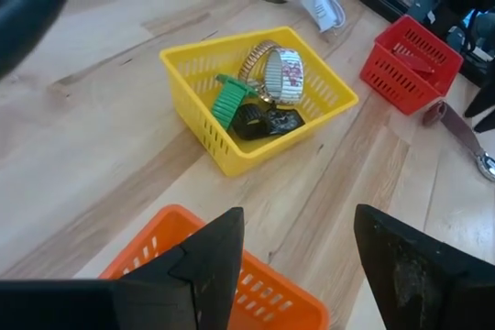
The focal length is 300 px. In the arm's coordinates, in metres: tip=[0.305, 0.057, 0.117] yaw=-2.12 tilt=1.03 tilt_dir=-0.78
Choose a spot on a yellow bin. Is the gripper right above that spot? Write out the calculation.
Yellow bin: at (195, 60)
Going straight down, the gripper lands at: (225, 299)
Error right in the image ≈ -0.057 m
Error up in the image ≈ 0.176 m
Image right, in the arm's axes = (cos(yaw), sin(yaw)) = (cos(-2.12), sin(-2.12)) = (-0.522, -0.853)
Image up, in the arm's axes = (-sin(yaw), cos(yaw)) = (0.853, -0.522)
Move = error right · image right + error up · image up = -0.057 · (-0.522, -0.853) + 0.176 · (0.853, -0.522) = (0.180, -0.043) m
Goal = tip + move = (0.305, 0.057) + (0.180, -0.043) = (0.485, 0.014) m
Length of the move = √(0.180² + (-0.043)²) = 0.185 m
Lined up (within 0.02 m)? 0.185 ≥ 0.02, so no
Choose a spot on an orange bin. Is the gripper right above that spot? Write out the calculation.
Orange bin: at (275, 306)
Going straight down, the gripper lands at: (225, 299)
Error right in the image ≈ 0.023 m
Error up in the image ≈ -0.009 m
Image right, in the arm's axes = (cos(yaw), sin(yaw)) = (cos(-2.12), sin(-2.12)) = (-0.522, -0.853)
Image up, in the arm's axes = (-sin(yaw), cos(yaw)) = (0.853, -0.522)
Move = error right · image right + error up · image up = 0.023 · (-0.522, -0.853) + (-0.009) · (0.853, -0.522) = (-0.020, -0.015) m
Goal = tip + move = (0.305, 0.057) + (-0.020, -0.015) = (0.285, 0.042) m
Length of the move = √((-0.020)² + (-0.015)²) = 0.025 m
Lined up (within 0.02 m)? 0.025 ≥ 0.02, so no
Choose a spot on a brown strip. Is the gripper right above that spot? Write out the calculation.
Brown strip: at (55, 261)
Going straight down, the gripper lands at: (225, 299)
Error right in the image ≈ -0.108 m
Error up in the image ≈ 0.012 m
Image right, in the arm's axes = (cos(yaw), sin(yaw)) = (cos(-2.12), sin(-2.12)) = (-0.522, -0.853)
Image up, in the arm's axes = (-sin(yaw), cos(yaw)) = (0.853, -0.522)
Move = error right · image right + error up · image up = -0.108 · (-0.522, -0.853) + 0.012 · (0.853, -0.522) = (0.067, 0.086) m
Goal = tip + move = (0.305, 0.057) + (0.067, 0.086) = (0.372, 0.143) m
Length of the move = √(0.067² + 0.086²) = 0.109 m
Lined up (within 0.02 m)? 0.109 ≥ 0.02, so no
